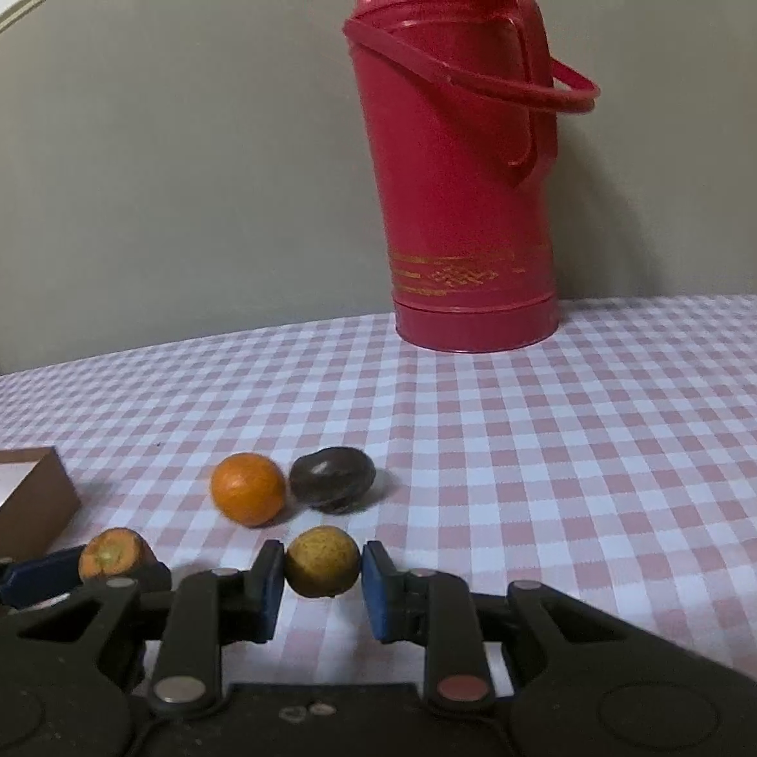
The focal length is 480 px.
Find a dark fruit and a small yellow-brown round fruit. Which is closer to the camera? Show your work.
Dark fruit: pixel (333, 479), depth: about 21.8 cm
Small yellow-brown round fruit: pixel (322, 560), depth: about 13.3 cm
Compare the depths: 13.3 < 21.8
Closer to the camera: small yellow-brown round fruit
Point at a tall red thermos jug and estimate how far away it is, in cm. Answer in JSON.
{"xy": [462, 103], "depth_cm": 26.2}
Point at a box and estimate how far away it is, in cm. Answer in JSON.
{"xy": [20, 525], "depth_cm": 23.1}
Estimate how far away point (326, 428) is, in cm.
31.0
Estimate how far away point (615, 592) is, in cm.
15.9
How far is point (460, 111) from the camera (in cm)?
26.6
